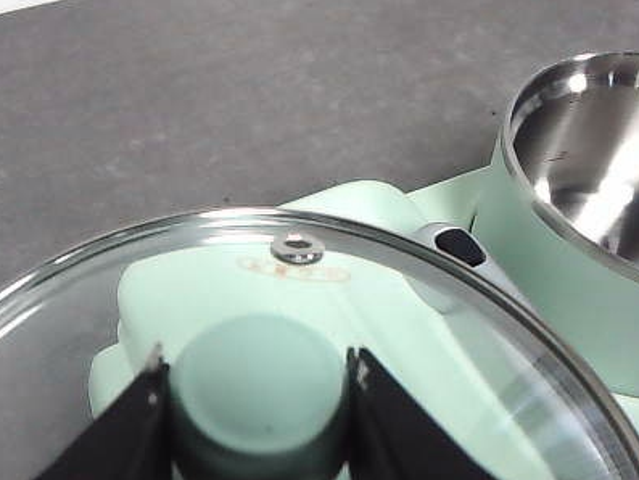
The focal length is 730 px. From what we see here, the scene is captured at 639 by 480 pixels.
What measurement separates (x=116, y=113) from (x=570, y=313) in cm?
36.6

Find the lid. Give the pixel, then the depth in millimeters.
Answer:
(24, 429), 162 millimeters

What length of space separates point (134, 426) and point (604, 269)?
0.863 feet

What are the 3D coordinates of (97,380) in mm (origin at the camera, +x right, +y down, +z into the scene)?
(-53, 34, 172)

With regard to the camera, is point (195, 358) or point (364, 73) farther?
point (364, 73)

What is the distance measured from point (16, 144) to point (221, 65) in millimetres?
177

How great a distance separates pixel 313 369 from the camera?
11.4 cm

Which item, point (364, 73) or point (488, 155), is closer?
point (488, 155)

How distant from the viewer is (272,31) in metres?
0.633

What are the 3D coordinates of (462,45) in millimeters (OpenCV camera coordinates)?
(122, -167, 633)

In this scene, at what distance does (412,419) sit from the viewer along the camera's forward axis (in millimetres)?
97

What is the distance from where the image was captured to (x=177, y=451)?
0.346 ft

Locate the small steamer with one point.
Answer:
(634,221)

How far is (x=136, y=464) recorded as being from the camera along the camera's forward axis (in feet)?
0.282

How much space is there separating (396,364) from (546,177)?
0.272 metres

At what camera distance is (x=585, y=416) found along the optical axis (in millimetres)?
163

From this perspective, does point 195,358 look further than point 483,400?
No

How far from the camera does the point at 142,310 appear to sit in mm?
176

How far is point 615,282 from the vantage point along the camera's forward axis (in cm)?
31.6
